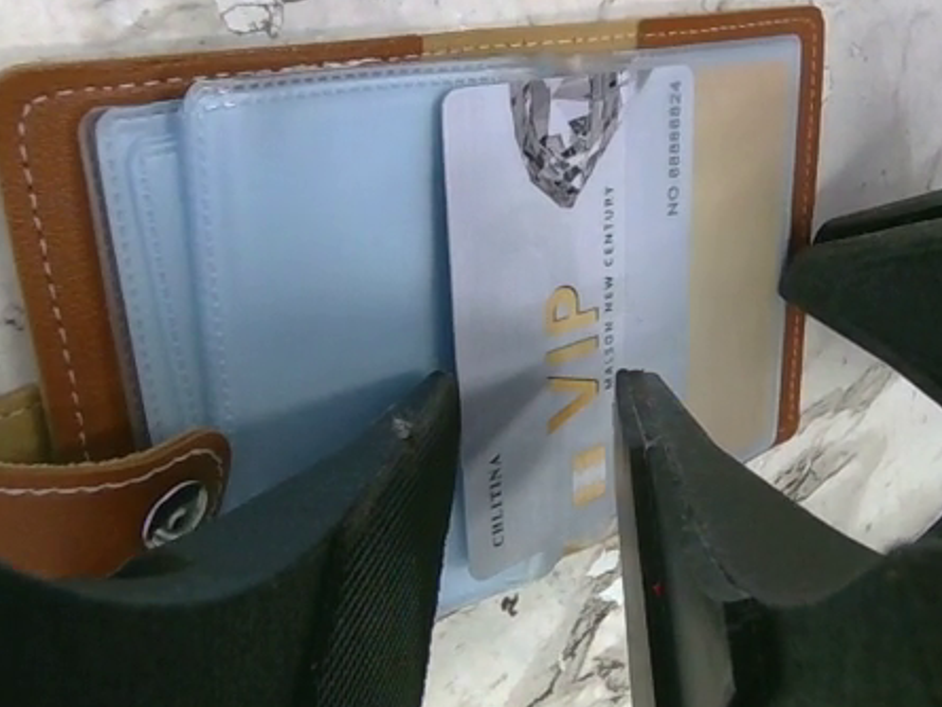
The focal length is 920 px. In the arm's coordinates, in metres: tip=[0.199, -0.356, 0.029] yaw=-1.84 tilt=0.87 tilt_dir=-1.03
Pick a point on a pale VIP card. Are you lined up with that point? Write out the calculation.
Pale VIP card: pixel (564, 244)
Spot straight below the gripper: (495, 369)
Offset right in the picture ≈ 0.014 m
Offset up in the picture ≈ 0.020 m
Picture right, in the arm's axes = (cos(yaw), sin(yaw)) = (cos(-1.84), sin(-1.84)) = (-0.266, -0.964)
Picture up, in the arm's axes = (-sin(yaw), cos(yaw)) = (0.964, -0.266)
Move = offset right × picture right + offset up × picture up = 0.014 × (-0.266, -0.964) + 0.020 × (0.964, -0.266) = (0.016, -0.019) m
New position = tip + move = (0.199, -0.356) + (0.016, -0.019) = (0.215, -0.375) m
Distance to move = √(0.016² + (-0.019)²) = 0.025 m
Lined up (within 0.02 m)? 0.025 ≥ 0.02, so no
